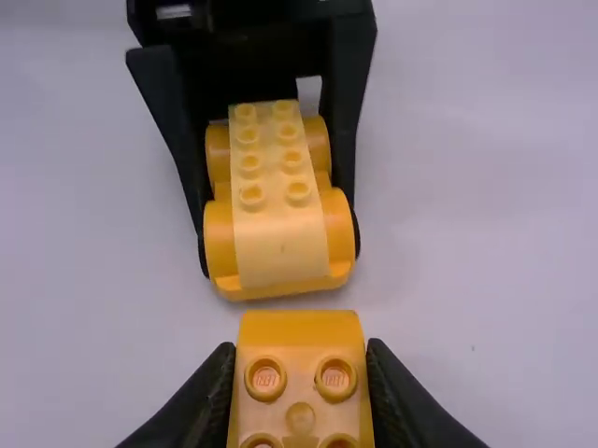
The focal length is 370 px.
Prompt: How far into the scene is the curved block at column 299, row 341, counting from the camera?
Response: 89 millimetres

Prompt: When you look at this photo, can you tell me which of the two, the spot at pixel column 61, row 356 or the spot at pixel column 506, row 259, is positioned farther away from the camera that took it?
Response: The spot at pixel column 506, row 259

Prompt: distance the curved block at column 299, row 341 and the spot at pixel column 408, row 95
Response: 211 millimetres

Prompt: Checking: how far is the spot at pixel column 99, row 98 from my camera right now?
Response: 240 millimetres

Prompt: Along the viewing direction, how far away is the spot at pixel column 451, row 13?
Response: 328 millimetres

